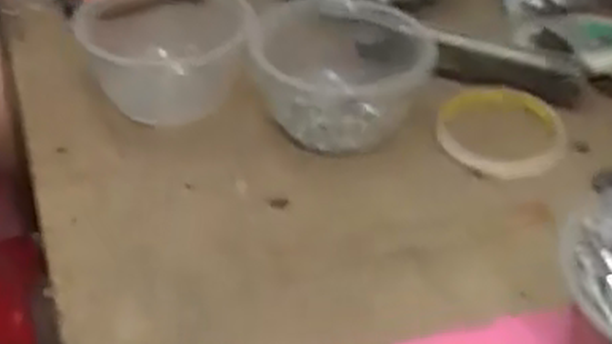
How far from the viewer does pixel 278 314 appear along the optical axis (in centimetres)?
47.4

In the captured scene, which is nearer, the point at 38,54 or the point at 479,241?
the point at 479,241

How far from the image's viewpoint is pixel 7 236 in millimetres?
1213

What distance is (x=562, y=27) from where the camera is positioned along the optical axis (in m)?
0.732

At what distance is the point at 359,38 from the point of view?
668 millimetres

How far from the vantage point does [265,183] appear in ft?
1.834

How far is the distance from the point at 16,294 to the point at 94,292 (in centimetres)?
83.0

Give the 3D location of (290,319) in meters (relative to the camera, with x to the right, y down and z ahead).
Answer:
(-0.008, 0.076, 0.472)

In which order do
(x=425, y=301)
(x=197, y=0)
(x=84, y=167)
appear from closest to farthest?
1. (x=425, y=301)
2. (x=84, y=167)
3. (x=197, y=0)

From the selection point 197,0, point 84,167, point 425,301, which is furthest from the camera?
point 197,0

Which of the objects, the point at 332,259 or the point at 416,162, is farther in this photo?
the point at 416,162

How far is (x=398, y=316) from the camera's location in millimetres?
484

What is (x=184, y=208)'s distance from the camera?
0.549 metres

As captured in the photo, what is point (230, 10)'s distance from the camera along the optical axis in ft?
2.151

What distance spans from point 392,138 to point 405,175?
3.8 cm

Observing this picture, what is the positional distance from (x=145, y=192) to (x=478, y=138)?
217 mm

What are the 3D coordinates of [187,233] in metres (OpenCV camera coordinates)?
(-0.069, 0.036, 0.532)

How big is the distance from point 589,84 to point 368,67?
0.502 ft

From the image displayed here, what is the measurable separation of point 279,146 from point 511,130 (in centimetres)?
15.6

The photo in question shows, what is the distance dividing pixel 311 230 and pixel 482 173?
0.127 m

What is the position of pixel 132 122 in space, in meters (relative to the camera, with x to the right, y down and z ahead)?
(-0.115, -0.033, 0.608)

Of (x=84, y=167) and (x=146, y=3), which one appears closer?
(x=84, y=167)

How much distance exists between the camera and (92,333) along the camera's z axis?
460mm
